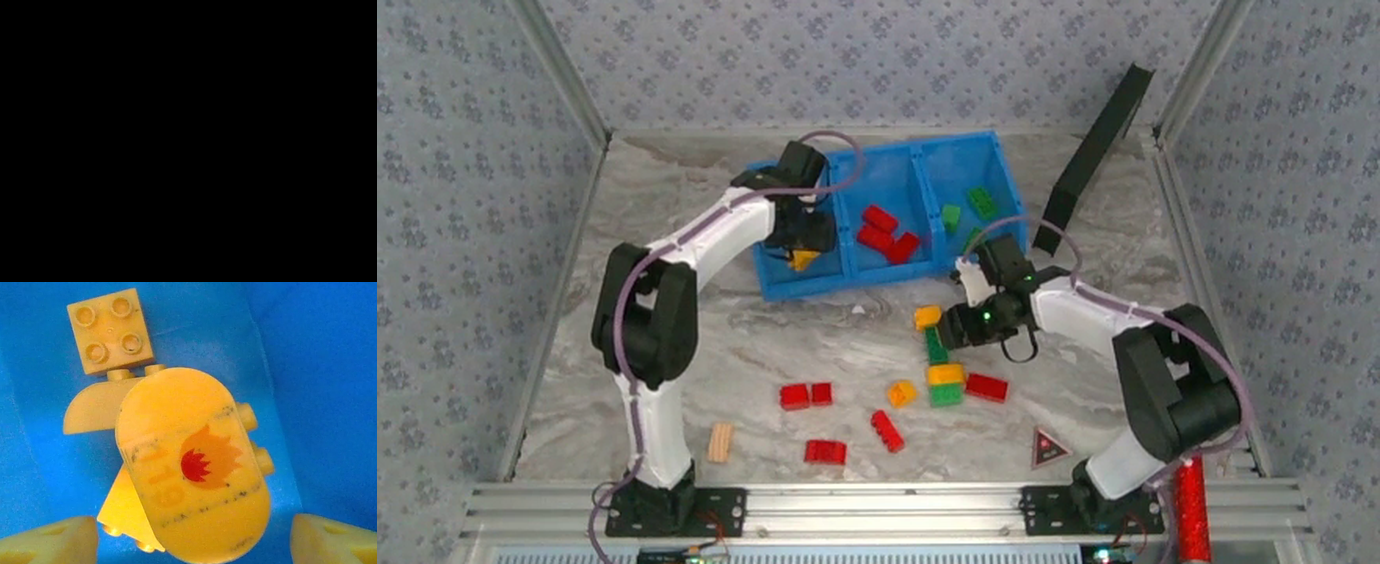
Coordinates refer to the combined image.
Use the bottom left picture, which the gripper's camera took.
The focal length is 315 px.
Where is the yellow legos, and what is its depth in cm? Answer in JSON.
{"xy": [109, 331], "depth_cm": 13.6}
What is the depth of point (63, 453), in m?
0.159
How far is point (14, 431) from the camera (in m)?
0.153
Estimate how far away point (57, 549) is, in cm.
7.0
